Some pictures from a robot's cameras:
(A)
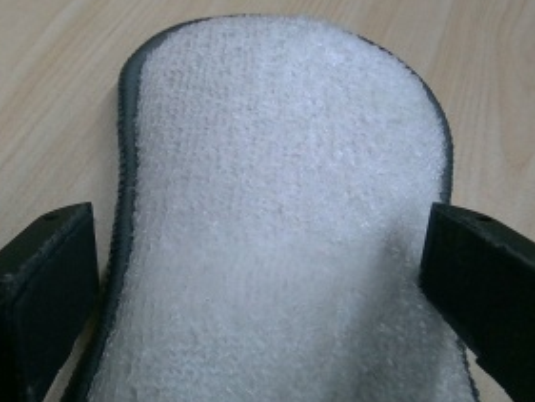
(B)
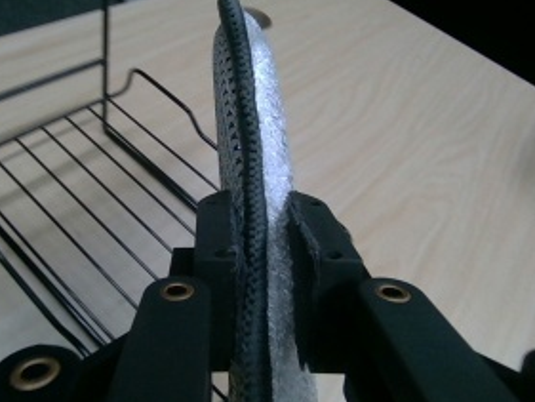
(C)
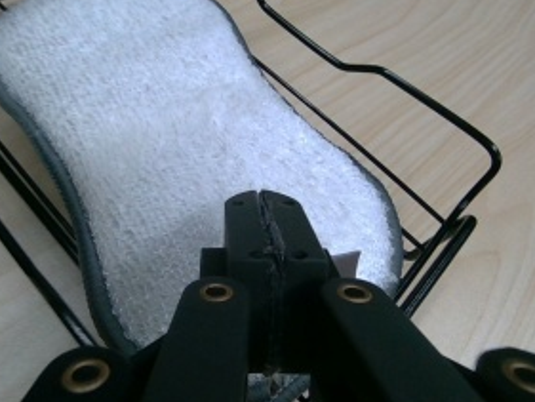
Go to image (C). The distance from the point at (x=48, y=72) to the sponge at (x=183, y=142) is 0.049 m.
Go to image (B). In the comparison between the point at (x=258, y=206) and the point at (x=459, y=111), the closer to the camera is the point at (x=258, y=206).
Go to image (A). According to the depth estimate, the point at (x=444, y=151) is 0.117 m from the camera.
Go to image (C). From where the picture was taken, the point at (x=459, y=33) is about 0.304 m away.
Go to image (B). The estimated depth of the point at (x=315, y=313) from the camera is 0.081 m.
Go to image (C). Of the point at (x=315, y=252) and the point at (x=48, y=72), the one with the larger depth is the point at (x=48, y=72).
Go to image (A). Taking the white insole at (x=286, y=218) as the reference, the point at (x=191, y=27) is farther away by 0.029 m.
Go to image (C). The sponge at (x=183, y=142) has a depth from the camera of 0.126 m.
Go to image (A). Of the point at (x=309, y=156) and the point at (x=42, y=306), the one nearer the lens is the point at (x=42, y=306).
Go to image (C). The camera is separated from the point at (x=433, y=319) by 0.181 m.
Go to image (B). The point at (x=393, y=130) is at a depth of 0.421 m.
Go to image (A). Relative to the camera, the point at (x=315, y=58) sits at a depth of 0.121 m.
